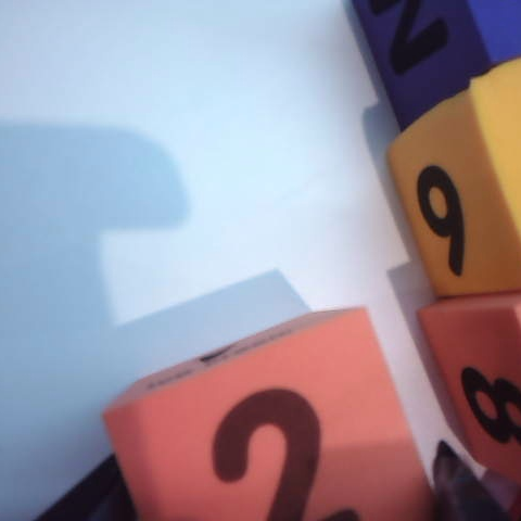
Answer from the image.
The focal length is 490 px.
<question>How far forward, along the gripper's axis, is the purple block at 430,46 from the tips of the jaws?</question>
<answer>About 7.4 centimetres, forward only.</answer>
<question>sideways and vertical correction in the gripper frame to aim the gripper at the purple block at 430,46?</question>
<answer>The gripper should go 3.3 centimetres right and 6.6 centimetres up.</answer>
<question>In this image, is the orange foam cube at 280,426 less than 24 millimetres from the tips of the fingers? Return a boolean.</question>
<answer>true</answer>
